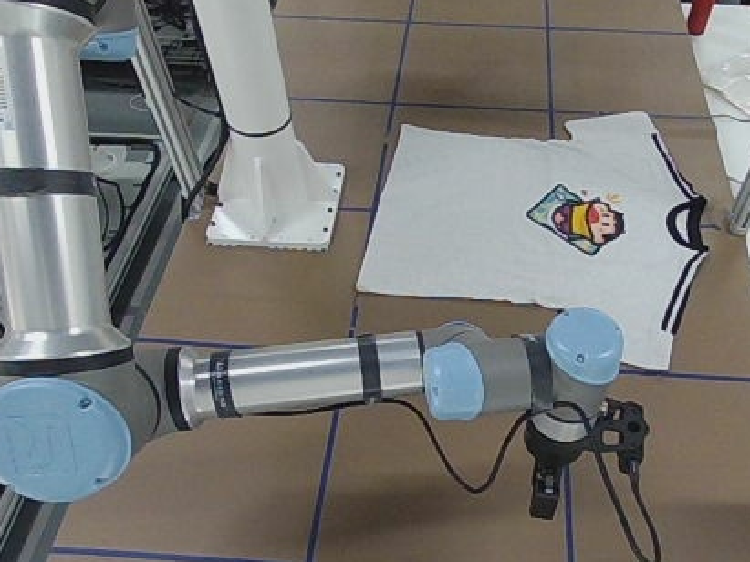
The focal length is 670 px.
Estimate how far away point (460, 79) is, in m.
1.777
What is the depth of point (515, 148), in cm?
160.4
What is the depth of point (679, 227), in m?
1.449
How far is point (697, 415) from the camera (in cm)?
118.4
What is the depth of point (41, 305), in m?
0.570
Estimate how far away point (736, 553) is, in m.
1.036
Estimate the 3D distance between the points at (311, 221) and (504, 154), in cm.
49.5
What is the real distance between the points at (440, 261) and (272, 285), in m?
0.342
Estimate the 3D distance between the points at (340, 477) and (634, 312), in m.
0.646
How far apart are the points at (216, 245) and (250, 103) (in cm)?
31.6
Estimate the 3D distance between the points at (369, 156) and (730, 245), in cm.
83.2
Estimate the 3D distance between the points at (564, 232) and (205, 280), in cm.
75.4
